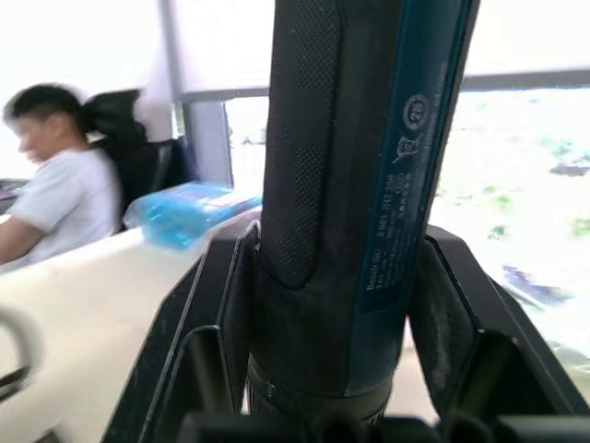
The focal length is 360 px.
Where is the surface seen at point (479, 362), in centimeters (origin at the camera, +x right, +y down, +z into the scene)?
(3.1, 2.4, 6.0)

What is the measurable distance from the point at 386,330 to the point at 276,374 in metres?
0.027

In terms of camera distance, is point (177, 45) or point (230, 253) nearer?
point (230, 253)

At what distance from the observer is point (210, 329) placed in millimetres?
59

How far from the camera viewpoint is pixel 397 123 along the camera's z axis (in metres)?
0.058

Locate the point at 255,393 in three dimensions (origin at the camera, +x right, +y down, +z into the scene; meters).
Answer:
(-0.010, 0.043, 0.089)

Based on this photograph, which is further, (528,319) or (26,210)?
(26,210)

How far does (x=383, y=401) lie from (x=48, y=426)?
1.080 ft

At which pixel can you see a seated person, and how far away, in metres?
(50,188), 0.908 metres

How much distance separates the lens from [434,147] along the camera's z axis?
0.063 metres

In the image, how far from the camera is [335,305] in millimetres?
70

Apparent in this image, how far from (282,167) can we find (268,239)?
0.051 feet

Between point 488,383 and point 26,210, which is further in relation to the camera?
point 26,210

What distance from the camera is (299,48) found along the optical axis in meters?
0.061

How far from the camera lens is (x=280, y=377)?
0.081 metres

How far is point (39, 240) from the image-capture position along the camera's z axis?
0.906 meters

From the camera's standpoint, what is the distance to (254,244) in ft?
0.282
